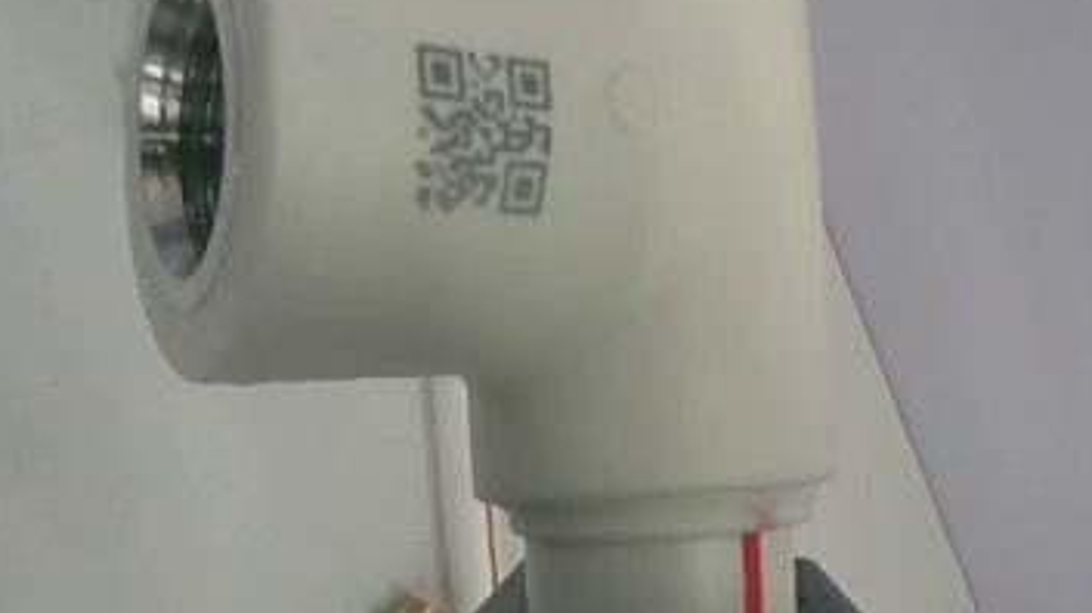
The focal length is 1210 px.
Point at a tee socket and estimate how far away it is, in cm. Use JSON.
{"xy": [184, 116], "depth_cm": 9.7}
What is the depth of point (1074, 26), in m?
0.551
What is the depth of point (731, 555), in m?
0.109
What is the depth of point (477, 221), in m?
0.091
